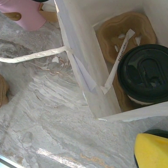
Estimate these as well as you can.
please estimate depth for the brown cardboard carrier at (119, 33)
=> Somewhere near 39.4 cm.
Give me the depth of the takeout coffee at (151, 73).
=> The camera is 24.3 cm from the takeout coffee at (151, 73).
Pixel (103, 4) is how far from the camera?
=> The depth is 31.8 cm.
depth from camera for pixel (111, 11)
=> 34.9 cm from the camera.
Pixel (128, 146) closer than 30 cm to the lens?
=> no
Work out how far pixel (69, 89) is from the camera's viewpoint.
=> I'd say 42.3 cm.
